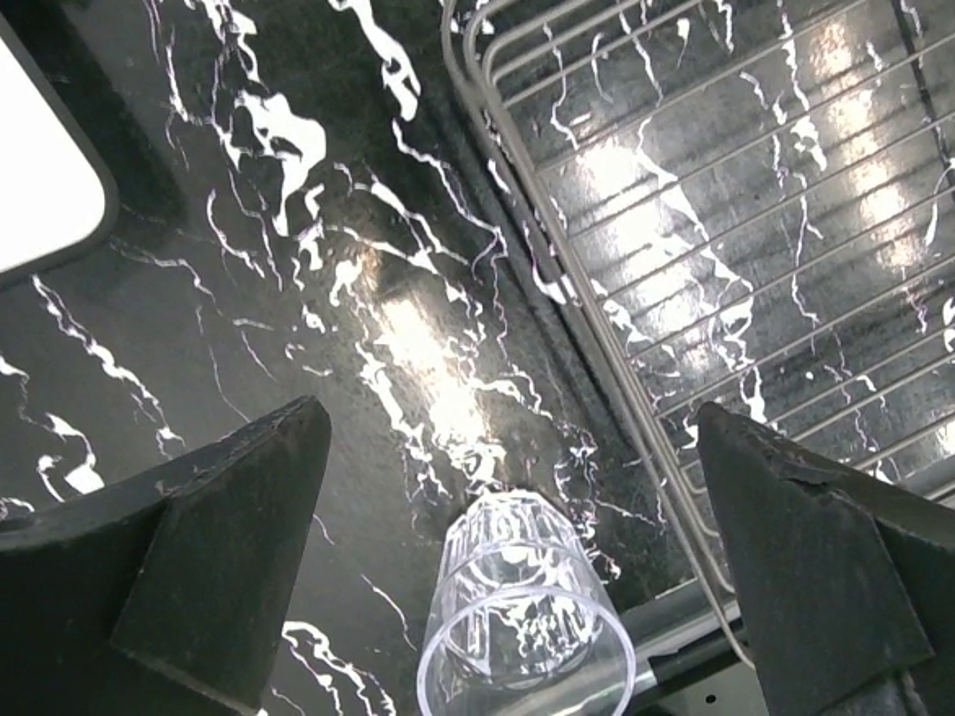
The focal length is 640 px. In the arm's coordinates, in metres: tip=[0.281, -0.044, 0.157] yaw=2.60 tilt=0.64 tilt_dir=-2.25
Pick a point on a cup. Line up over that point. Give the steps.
Cup: pixel (527, 638)
Going straight down, the gripper lands at: (487, 300)
Error right in the picture ~ 0.019 m
Error up in the picture ~ -0.177 m
Picture right, in the arm's axes = (cos(yaw), sin(yaw)) = (cos(2.60), sin(2.60)) = (-0.857, 0.516)
Picture up, in the arm's axes = (-sin(yaw), cos(yaw)) = (-0.516, -0.857)
Move = error right * picture right + error up * picture up = 0.019 * (-0.857, 0.516) + (-0.177) * (-0.516, -0.857) = (0.075, 0.161) m
Goal = tip + move = (0.281, -0.044) + (0.075, 0.161) = (0.356, 0.117) m
Length of the move = sqrt(0.075**2 + 0.161**2) = 0.178 m
Lined up before the move (within 0.02 m)? 0.178 >= 0.02, so no
